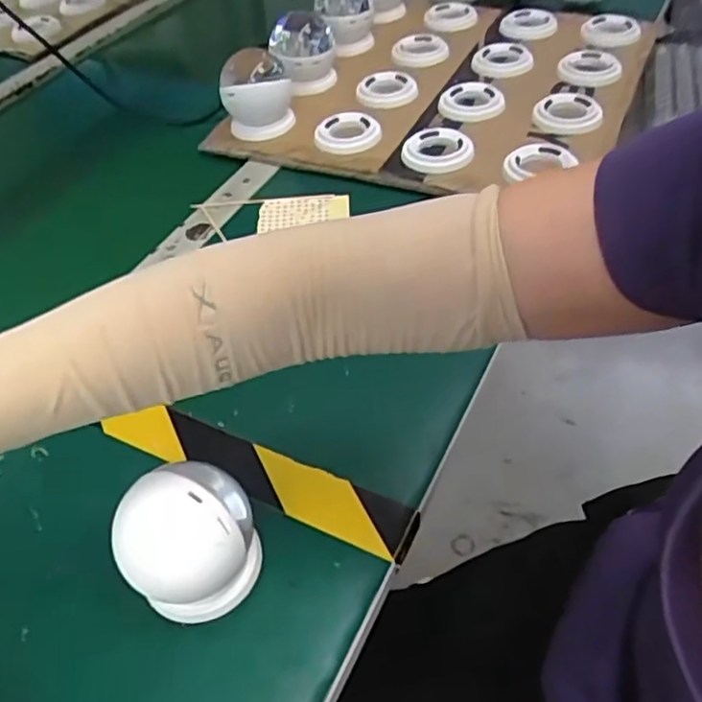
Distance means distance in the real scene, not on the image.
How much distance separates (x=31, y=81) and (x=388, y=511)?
0.935 m

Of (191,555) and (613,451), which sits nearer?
(191,555)

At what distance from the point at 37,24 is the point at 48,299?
0.502 m

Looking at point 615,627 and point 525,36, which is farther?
point 525,36

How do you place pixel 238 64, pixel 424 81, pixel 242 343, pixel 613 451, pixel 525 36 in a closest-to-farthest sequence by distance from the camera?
pixel 242 343 → pixel 238 64 → pixel 424 81 → pixel 525 36 → pixel 613 451

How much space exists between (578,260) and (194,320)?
6.76 inches

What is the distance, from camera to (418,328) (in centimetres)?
31.9

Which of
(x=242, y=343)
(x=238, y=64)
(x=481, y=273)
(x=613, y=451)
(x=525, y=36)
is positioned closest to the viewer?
(x=481, y=273)

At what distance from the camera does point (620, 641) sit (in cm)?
41.5

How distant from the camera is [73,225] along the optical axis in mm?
1011

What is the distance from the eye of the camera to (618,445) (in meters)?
1.331

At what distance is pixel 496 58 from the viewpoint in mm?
845

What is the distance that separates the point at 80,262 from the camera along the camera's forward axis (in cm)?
108.6

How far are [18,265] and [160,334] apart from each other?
2.850ft

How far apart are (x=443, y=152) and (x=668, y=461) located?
2.938ft

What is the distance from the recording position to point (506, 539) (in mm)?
1291

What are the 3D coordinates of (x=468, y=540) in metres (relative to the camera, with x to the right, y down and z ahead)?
(0.228, 0.368, 1.286)

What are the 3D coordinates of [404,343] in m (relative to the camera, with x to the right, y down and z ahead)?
(0.027, -0.004, 0.333)

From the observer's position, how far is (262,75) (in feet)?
2.465

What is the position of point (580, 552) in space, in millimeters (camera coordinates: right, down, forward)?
(199, 175, 573)

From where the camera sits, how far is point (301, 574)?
0.410m

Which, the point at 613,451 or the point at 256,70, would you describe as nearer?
the point at 256,70

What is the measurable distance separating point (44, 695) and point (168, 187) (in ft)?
2.500
